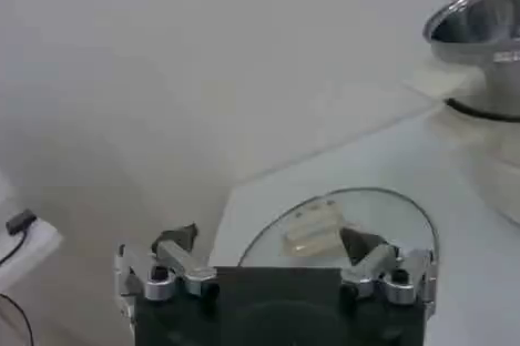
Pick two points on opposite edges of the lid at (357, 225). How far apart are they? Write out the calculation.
Physical span ≈ 27.5 cm
Endpoints: (250, 244), (426, 214)
Span in the image = sqrt((426 - 250)^2 + (244 - 214)^2) = 179 px
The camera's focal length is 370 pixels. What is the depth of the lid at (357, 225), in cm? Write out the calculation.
Depth = focal length * physical span / span in the image = 370 * 27.5 / 179 = 56.8 cm
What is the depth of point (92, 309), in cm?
110.3
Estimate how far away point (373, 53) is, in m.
0.675
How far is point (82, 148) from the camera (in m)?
0.851
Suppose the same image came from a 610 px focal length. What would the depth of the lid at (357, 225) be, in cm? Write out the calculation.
Depth = focal length * physical span / span in the image = 610 * 27.5 / 179 = 93.7 cm
